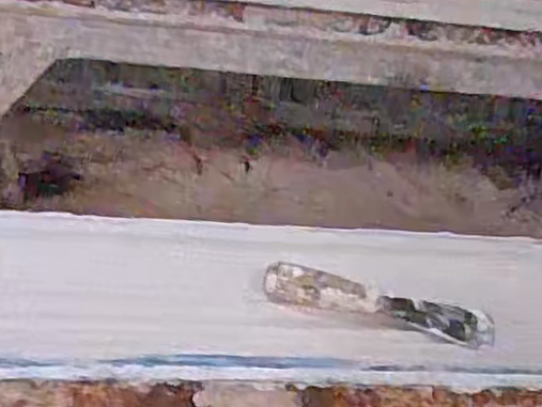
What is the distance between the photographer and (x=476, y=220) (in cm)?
231.7

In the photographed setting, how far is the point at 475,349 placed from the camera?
1.747 ft

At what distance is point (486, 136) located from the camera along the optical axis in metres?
2.22

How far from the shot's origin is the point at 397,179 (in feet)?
7.71

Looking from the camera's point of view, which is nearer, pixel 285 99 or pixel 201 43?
pixel 201 43

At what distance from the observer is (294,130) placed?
2.33 meters

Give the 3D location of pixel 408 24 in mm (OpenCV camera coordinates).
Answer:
(264, -344, 1396)

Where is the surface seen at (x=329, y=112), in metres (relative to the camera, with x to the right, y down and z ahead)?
(0.185, -0.285, 2.298)

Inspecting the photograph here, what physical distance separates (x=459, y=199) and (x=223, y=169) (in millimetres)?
756

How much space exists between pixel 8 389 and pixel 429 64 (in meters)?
1.08

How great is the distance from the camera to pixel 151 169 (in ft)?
7.66

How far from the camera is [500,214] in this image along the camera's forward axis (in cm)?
227.2

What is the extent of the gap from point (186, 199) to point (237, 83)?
418 millimetres

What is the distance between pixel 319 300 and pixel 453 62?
3.155 ft

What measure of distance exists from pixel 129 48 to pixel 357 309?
94.2 centimetres

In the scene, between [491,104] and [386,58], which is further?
[491,104]

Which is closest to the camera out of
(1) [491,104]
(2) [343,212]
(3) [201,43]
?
(3) [201,43]

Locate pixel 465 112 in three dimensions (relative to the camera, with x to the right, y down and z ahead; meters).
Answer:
(0.589, -0.275, 2.206)

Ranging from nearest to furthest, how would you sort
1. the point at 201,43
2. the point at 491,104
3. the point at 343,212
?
the point at 201,43 < the point at 491,104 < the point at 343,212

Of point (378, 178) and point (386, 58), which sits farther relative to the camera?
point (378, 178)

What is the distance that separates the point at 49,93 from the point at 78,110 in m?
0.10

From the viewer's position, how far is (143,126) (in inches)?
89.33

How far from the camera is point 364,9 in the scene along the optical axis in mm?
1417
